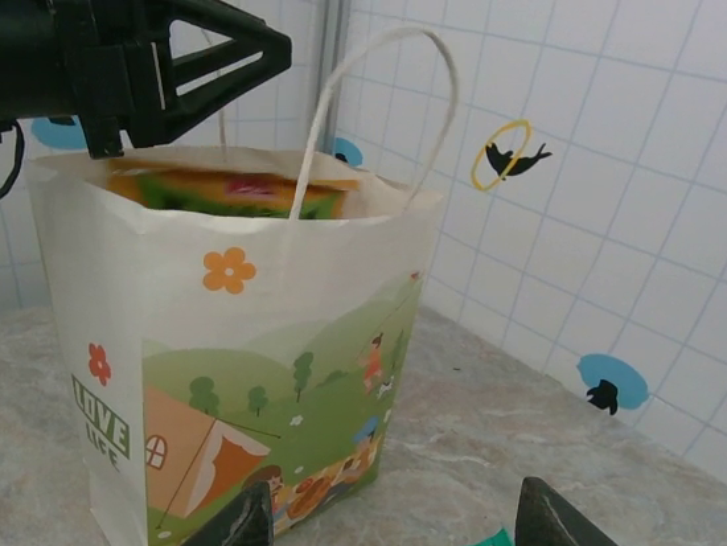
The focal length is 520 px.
which way do i move the gripper sideways to get away from the orange-and-green packet located at (222, 192)?
right
The orange-and-green packet located at (222, 192) doesn't move. Which direction in the frame, up or down, does the cream-white paper carrier bag located at (262, 384) have to travel to reach it?
up
In the photo, does the cream-white paper carrier bag located at (262, 384) need to be moved right or left to come in line with the stationary gripper?
right
